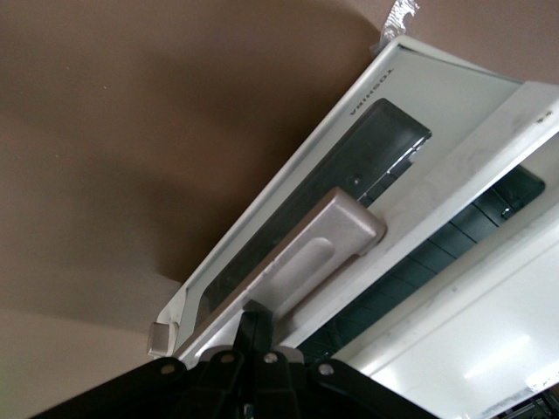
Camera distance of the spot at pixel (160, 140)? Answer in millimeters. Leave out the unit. 278
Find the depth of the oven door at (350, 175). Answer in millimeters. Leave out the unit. 212
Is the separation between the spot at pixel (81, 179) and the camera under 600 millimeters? Yes.
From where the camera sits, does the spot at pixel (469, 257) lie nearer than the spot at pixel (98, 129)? Yes.
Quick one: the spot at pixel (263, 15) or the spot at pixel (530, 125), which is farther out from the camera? spot at pixel (263, 15)
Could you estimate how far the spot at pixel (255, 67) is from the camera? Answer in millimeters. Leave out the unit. 260
